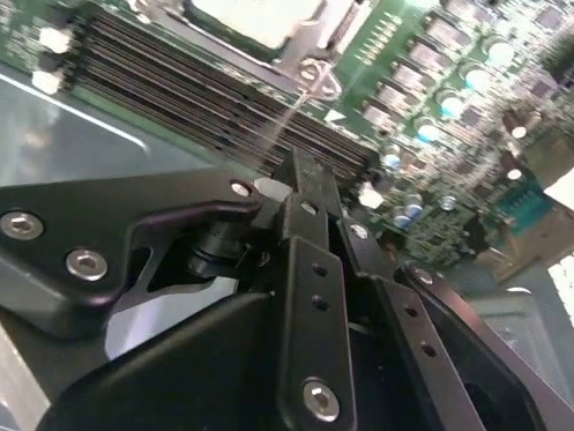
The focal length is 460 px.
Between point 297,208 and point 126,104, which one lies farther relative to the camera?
point 126,104

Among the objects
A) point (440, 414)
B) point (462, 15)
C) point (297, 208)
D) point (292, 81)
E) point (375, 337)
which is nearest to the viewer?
point (440, 414)

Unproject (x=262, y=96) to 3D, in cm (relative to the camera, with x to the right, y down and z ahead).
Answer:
(-1.1, -5.3, 20.0)

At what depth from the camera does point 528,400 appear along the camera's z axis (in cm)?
9.0

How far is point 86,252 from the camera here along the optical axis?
7.1 centimetres

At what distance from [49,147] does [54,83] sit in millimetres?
27

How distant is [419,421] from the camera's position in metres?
0.071

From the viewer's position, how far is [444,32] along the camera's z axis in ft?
0.558

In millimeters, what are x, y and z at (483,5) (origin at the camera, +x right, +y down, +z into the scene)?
(73, -78, 168)

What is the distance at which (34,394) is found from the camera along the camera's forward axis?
0.062m

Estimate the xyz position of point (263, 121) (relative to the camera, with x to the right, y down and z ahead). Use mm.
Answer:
(-11, -43, 208)

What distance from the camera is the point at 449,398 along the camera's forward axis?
7.5 centimetres

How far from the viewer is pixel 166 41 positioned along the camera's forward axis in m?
0.185

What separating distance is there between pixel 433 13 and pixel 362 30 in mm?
27

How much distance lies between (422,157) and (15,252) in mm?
186

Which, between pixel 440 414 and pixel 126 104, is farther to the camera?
pixel 126 104

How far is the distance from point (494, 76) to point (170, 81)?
137 mm

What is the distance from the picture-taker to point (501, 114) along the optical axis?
197 mm

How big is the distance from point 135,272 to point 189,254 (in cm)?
1.6

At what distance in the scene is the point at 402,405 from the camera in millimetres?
77

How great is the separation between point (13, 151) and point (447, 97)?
176 mm

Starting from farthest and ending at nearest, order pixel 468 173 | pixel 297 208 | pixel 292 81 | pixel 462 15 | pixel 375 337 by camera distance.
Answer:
pixel 468 173, pixel 292 81, pixel 462 15, pixel 297 208, pixel 375 337

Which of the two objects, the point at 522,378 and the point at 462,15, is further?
the point at 462,15
